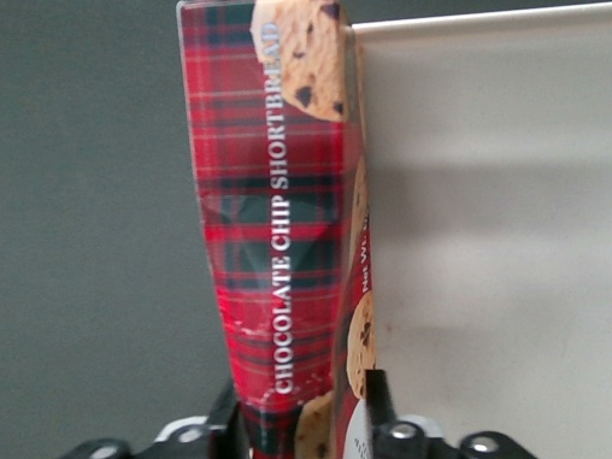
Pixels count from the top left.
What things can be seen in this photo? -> A red plaid package of chocolate chip shortbread, black gripper fingers, a pale bin or tray, and a plain grey surface.
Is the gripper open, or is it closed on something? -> It is partly open, with its fingers on either side of a package.
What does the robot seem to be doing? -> Picking up or placing a package
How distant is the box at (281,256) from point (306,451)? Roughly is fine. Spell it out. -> Six centimetres.
